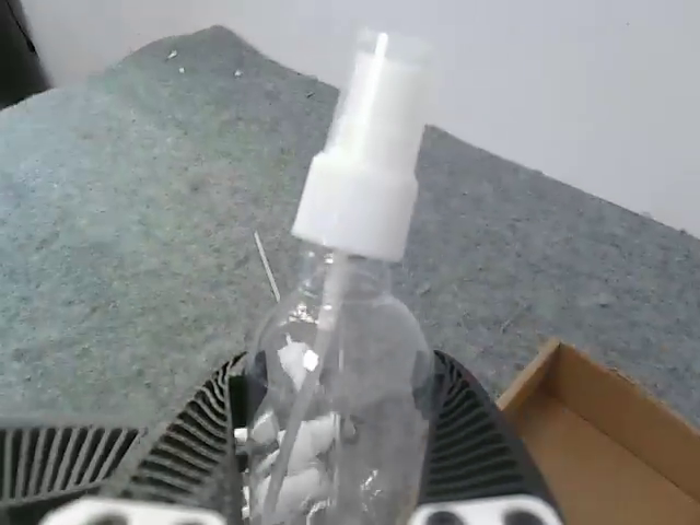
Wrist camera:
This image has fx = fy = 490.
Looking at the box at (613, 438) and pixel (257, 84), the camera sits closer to the box at (613, 438).
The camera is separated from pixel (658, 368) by 31.3 centimetres.
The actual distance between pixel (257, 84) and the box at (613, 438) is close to 44.5 centimetres.
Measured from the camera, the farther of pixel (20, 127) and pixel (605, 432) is pixel (20, 127).
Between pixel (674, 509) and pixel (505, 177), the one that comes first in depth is pixel (674, 509).
